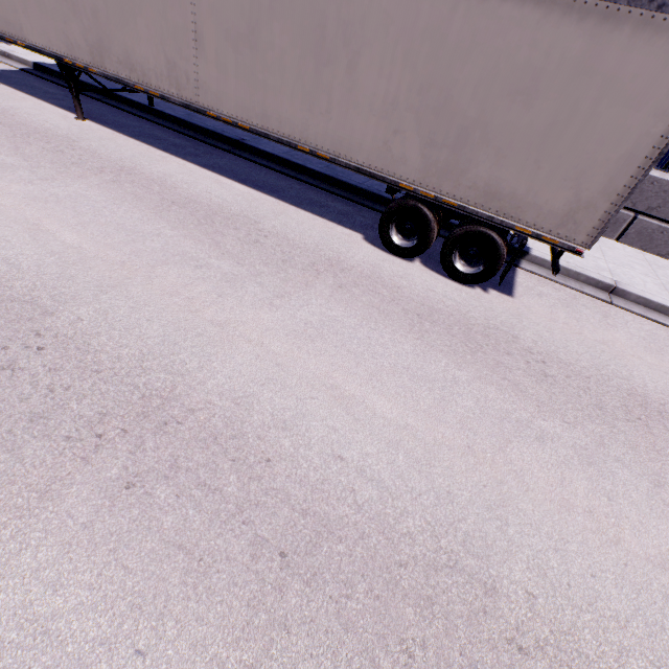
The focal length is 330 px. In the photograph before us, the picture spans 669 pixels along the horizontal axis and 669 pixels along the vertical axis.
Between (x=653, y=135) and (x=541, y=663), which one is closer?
(x=541, y=663)

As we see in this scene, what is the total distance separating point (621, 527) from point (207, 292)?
5257 millimetres

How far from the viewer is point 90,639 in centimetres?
194

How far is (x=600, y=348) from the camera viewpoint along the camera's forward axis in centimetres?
560

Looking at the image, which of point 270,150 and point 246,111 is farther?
point 270,150

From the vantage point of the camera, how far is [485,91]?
4.68m

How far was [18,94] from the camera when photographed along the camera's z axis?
9211 mm

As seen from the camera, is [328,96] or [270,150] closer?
[328,96]

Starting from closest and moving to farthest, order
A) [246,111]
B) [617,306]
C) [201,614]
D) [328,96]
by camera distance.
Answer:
1. [201,614]
2. [328,96]
3. [246,111]
4. [617,306]

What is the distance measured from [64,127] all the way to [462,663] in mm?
11860

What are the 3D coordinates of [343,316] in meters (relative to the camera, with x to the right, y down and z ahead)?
(0.13, -0.26, 4.78)

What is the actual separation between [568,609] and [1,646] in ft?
12.3

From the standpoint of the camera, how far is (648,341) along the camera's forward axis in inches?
243

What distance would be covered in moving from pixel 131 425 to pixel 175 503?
0.84 metres

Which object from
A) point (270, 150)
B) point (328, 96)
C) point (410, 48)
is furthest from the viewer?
point (270, 150)

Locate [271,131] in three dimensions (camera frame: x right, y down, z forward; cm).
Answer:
(-120, -387, 636)

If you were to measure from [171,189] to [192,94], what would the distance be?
6.38 feet

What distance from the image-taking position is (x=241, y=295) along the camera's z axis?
4645 mm

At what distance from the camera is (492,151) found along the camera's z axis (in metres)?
4.99

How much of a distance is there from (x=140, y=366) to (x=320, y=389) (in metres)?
1.87

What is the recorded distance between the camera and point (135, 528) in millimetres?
2387

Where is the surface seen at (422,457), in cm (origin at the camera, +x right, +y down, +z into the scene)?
(88, 122, 332)

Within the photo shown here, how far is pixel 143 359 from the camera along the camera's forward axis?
3.50 meters
